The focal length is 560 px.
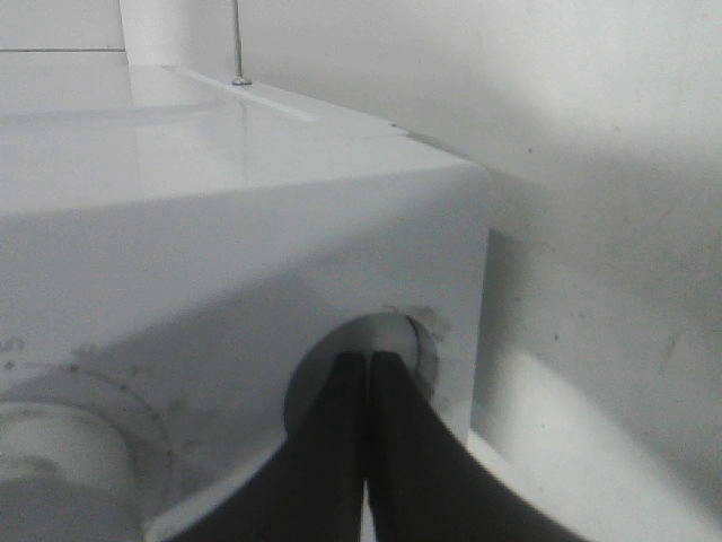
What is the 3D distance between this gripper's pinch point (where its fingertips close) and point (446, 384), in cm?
1.9

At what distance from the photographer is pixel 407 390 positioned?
10.0 centimetres

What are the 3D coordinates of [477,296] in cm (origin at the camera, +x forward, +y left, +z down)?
(12.1, -2.5, 1.0)

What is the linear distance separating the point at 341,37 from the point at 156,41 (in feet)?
1.539

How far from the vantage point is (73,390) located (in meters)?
0.088

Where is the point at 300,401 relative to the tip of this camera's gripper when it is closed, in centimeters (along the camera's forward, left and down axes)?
(-1.2, 1.2, -0.2)

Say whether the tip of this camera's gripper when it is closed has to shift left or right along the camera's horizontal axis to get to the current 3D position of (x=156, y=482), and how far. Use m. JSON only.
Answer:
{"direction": "left", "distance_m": 0.036}

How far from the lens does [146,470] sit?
9.8cm

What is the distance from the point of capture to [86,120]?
0.149 meters

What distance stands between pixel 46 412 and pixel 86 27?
2.789ft

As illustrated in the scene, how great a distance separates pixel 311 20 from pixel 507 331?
0.500 feet

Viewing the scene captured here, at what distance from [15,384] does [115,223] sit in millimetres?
28

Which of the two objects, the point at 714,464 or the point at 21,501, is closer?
the point at 21,501

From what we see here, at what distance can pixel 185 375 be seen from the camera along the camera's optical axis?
0.313 feet

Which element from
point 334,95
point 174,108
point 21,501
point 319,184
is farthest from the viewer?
point 334,95

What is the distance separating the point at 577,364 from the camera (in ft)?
0.407

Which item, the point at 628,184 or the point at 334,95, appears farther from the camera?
the point at 334,95

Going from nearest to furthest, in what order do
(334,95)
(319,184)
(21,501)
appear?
(21,501) < (319,184) < (334,95)

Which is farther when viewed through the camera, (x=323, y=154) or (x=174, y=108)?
(x=174, y=108)

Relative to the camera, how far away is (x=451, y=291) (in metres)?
0.117

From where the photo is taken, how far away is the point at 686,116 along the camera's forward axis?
0.305 ft

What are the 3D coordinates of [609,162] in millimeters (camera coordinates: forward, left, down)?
(108, -47, -17)

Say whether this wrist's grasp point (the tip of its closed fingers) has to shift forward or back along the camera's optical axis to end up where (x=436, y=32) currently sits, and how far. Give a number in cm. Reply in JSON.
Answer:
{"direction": "forward", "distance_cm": 3.2}

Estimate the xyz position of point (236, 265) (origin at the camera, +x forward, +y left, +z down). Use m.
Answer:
(0.094, 0.021, 0.003)

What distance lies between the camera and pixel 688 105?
0.092 metres
